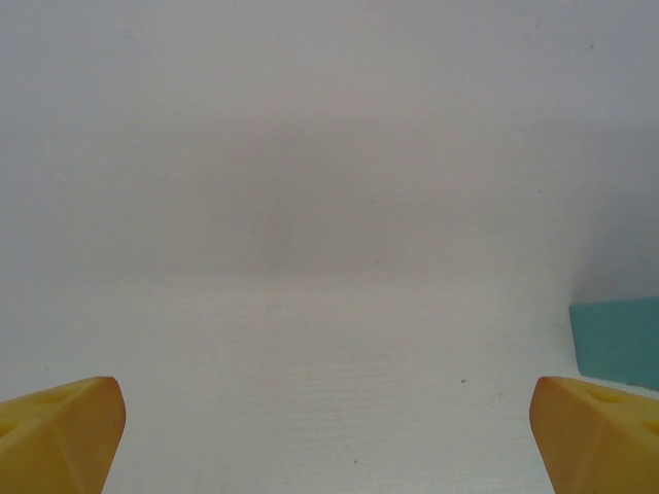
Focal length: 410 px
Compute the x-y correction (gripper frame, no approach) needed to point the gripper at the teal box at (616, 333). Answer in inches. Right 5.6 inches and down 2.2 inches.
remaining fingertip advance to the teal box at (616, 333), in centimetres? Approx. 9.5 centimetres.
